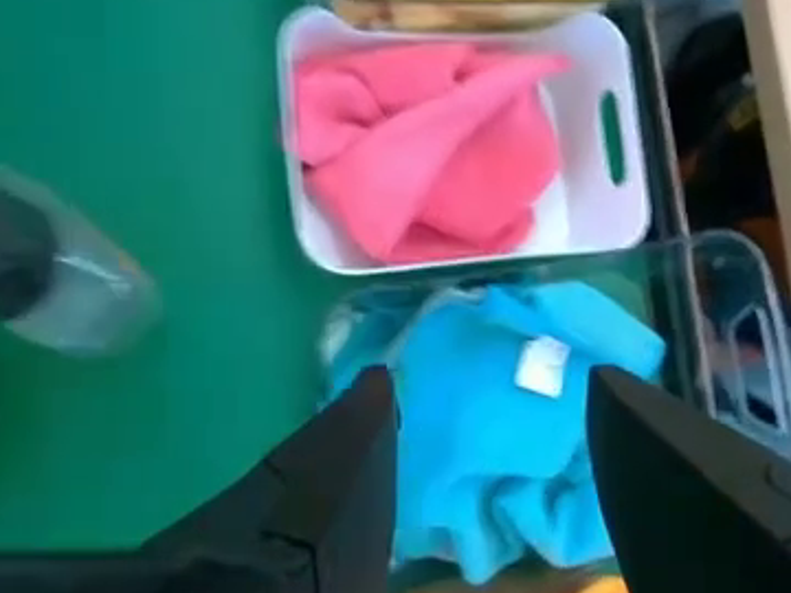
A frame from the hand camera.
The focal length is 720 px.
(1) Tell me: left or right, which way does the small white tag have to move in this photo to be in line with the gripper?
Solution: left
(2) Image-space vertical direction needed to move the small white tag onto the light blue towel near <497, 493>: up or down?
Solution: down
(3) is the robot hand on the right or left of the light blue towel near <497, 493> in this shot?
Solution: left
